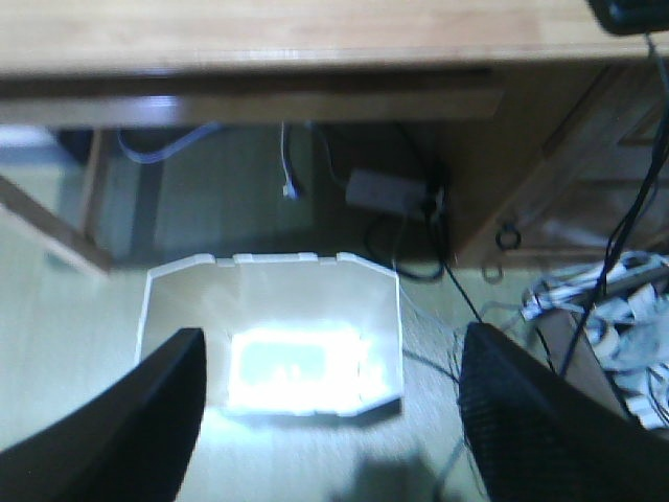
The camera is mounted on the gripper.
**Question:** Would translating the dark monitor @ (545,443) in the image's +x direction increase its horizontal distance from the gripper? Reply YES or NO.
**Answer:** YES.

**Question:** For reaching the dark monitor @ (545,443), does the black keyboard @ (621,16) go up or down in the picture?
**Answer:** down

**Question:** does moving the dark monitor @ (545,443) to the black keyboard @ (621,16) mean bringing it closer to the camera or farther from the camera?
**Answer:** farther

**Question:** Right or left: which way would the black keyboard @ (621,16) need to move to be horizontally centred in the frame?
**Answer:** left

